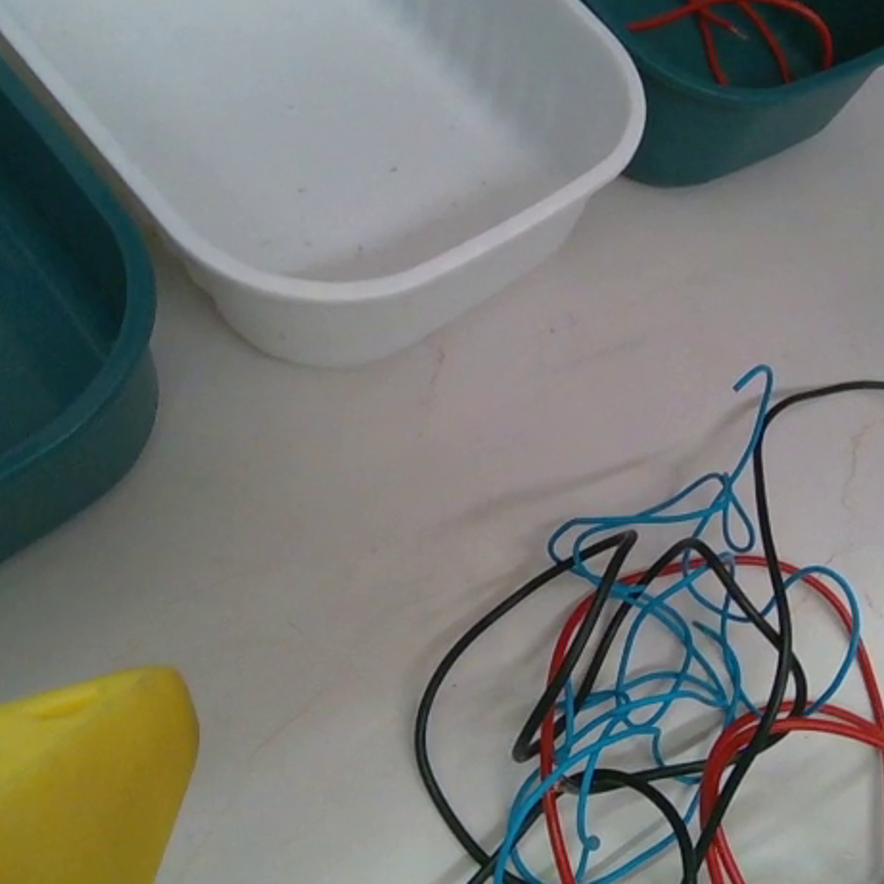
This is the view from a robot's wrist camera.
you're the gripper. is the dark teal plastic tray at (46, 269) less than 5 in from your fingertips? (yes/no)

no

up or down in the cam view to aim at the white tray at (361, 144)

up

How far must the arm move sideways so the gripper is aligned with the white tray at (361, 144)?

3.1 in left

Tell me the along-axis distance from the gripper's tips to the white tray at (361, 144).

approx. 9.5 in

